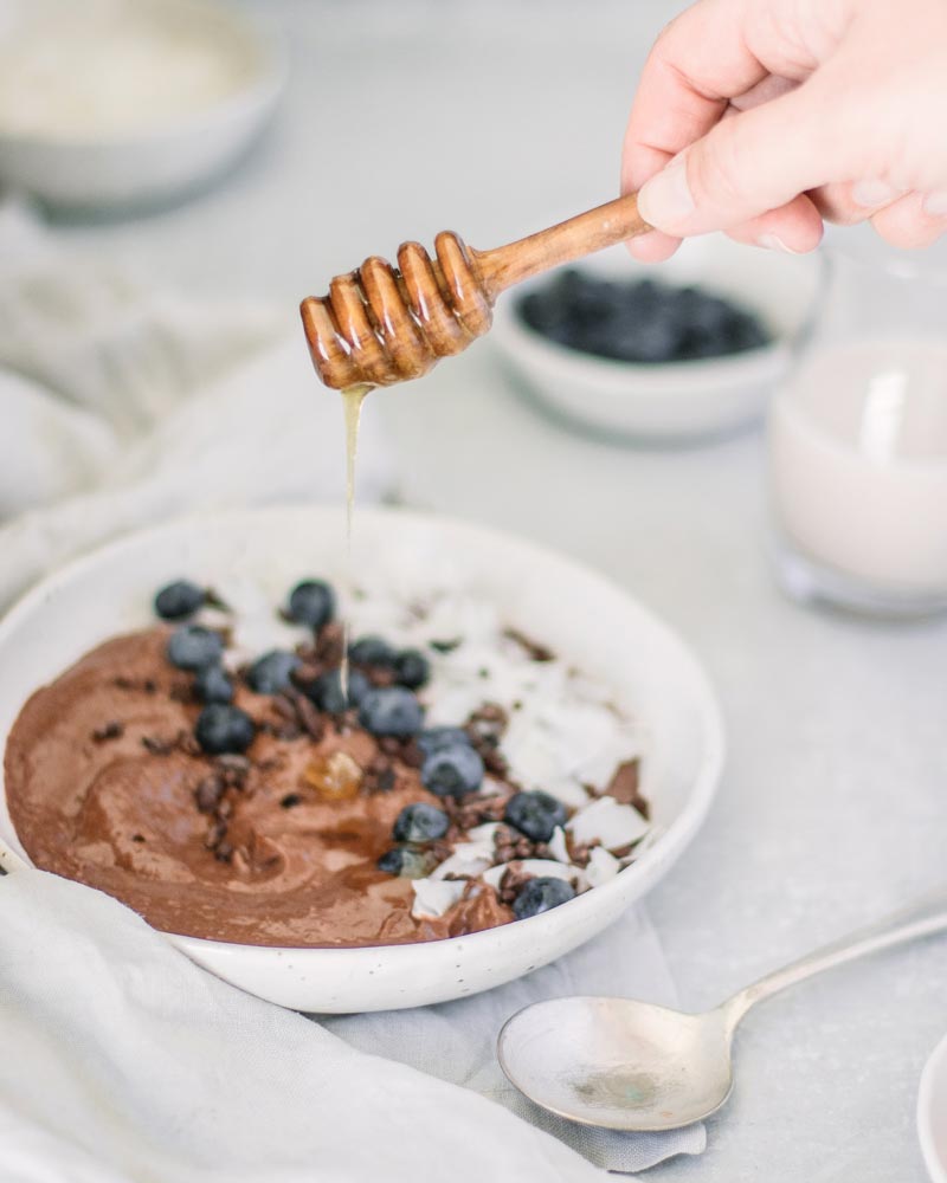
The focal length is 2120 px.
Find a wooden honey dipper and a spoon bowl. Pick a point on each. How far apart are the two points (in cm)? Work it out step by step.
Wooden honey dipper: pixel (439, 296), depth: about 55.5 cm
Spoon bowl: pixel (618, 1061), depth: about 55.0 cm
Difference in the image plane: about 20.5 cm
Depth difference = 55.5 - 55.0 = 0.5 cm
Total distance = sqrt(difference in the image plane^2 + depth difference^2) = sqrt(20.5^2 + 0.5^2) = 20.5 cm
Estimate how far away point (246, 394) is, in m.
0.762
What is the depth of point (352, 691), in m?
0.652
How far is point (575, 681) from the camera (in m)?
0.674
